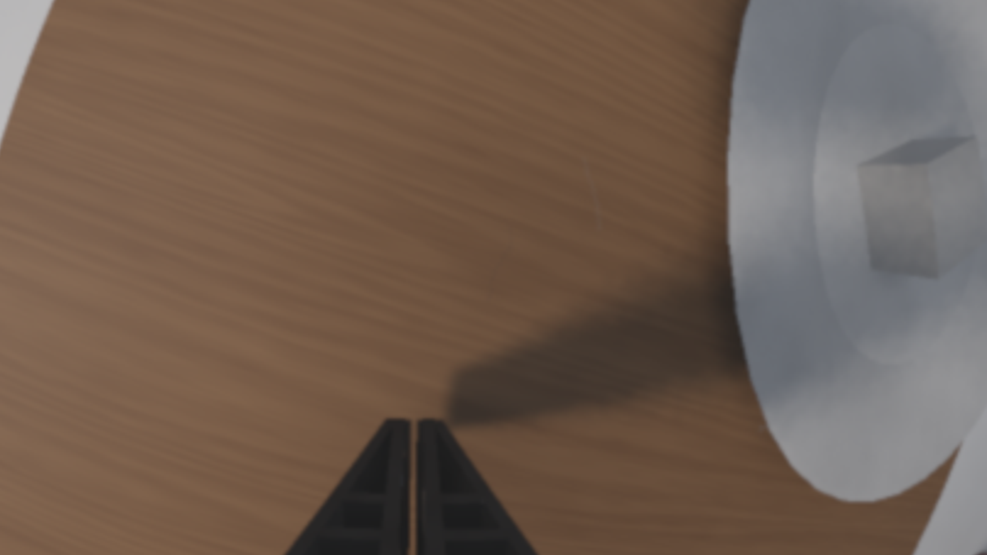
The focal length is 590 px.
hand move to the block near (924, 206): 0.122 m right / 0.042 m up / 0.014 m forward
sideways and up-down TCP shift to the plate near (836, 99): 0.107 m right / 0.067 m up
gripper move toward the spot at (414, 385): 0.000 m right / 0.006 m up / 0.015 m forward
gripper-frame up/down to the spot at (538, 199): 0.041 m up
lateral gap from the fingertips to the spot at (538, 199): 0.024 m right
the plate near (836, 99) forward offset from the jaw tips along the approach axis: 0.035 m
